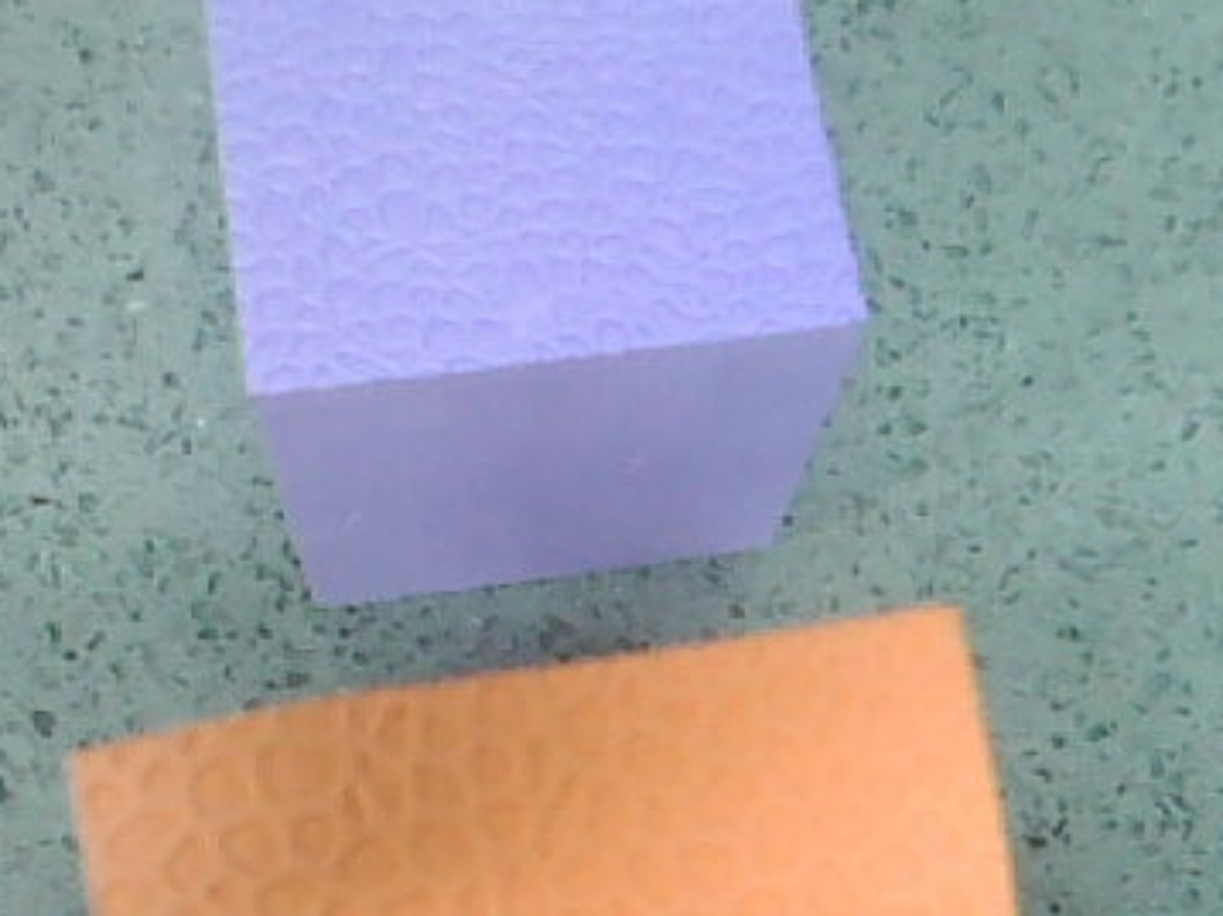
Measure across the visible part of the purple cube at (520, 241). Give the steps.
Physical size ≈ 5.8 cm
Edge pixels: (238, 274), (838, 204)
Size in pixels = √((838 - 238)² + (274 - 204)²) = 604 px
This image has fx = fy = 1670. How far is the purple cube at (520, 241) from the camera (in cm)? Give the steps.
Distance from the camera = focal length × physical size / size in pixels = 1670 × 5.8 / 604 = 16.0 cm
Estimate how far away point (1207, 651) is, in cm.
21.5
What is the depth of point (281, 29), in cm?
16.7
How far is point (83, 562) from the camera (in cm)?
21.3
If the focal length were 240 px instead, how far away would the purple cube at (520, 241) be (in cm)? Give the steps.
Distance from the camera = focal length × physical size / size in pixels = 240 × 5.8 / 604 = 2.3 cm
